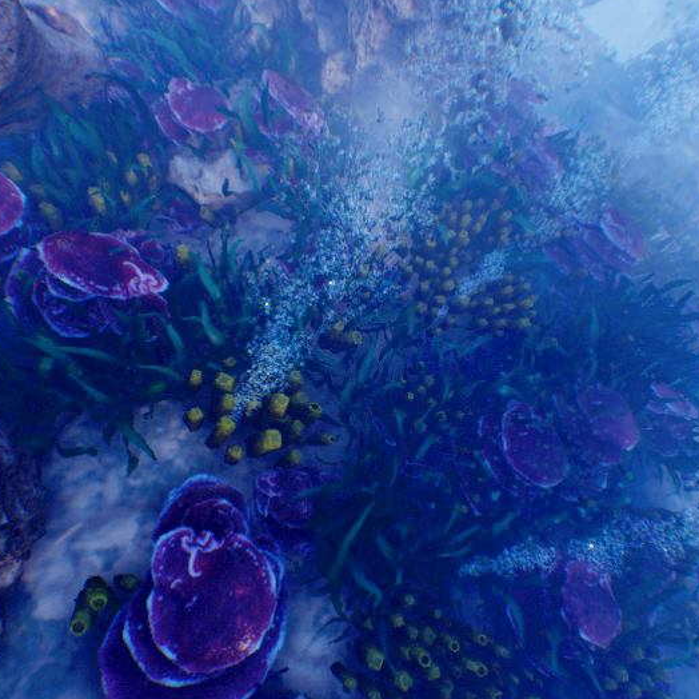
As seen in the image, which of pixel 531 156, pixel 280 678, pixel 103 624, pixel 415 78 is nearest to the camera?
pixel 103 624

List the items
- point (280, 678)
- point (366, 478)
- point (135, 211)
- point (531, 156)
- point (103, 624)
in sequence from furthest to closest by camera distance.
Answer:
1. point (531, 156)
2. point (135, 211)
3. point (366, 478)
4. point (280, 678)
5. point (103, 624)

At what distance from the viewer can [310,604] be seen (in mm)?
4121

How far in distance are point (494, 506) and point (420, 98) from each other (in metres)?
5.89

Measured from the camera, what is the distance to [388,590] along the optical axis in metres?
4.06

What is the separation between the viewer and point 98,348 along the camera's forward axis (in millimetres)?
3778

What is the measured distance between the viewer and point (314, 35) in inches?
262

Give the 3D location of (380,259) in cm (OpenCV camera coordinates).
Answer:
(46, -126, 620)

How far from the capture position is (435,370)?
5690 millimetres

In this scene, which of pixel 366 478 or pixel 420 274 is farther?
pixel 420 274

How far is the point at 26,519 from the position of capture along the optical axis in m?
3.03

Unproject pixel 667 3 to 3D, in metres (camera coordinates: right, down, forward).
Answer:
(29.37, -31.68, 40.73)

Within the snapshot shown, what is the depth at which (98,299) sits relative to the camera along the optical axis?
13.5ft

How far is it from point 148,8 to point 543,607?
10051mm

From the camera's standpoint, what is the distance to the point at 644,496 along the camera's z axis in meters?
6.74

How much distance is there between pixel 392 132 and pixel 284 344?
14.8 ft

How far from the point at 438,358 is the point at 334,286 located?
170 centimetres

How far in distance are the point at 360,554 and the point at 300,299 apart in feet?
10.1

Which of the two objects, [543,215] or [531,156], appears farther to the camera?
[531,156]

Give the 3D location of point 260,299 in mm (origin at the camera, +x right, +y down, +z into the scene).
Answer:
(-1041, -574, 5157)

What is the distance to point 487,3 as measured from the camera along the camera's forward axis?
6.15 metres

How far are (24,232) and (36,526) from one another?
3.14 metres

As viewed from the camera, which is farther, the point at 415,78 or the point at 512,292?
the point at 415,78
